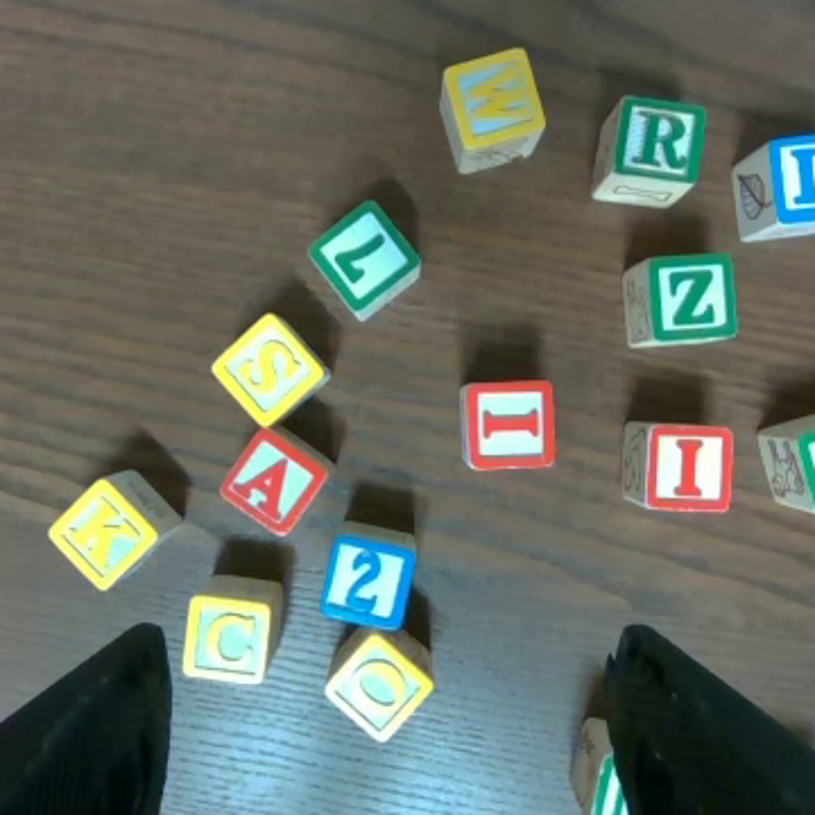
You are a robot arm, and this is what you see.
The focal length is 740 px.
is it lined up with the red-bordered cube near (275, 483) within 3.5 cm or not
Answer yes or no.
no
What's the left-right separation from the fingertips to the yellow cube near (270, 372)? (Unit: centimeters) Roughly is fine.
About 4 cm to the left.
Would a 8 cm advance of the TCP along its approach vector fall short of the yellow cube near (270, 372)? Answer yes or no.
yes
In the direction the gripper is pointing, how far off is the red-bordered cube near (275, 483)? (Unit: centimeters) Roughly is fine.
Close to 15 cm.
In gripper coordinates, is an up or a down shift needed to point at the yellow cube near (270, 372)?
In the gripper frame, pointing straight at the yellow cube near (270, 372) requires the gripper to move down.
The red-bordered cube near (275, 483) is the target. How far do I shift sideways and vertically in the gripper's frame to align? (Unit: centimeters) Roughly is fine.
Go 4 cm to the left and 7 cm down.
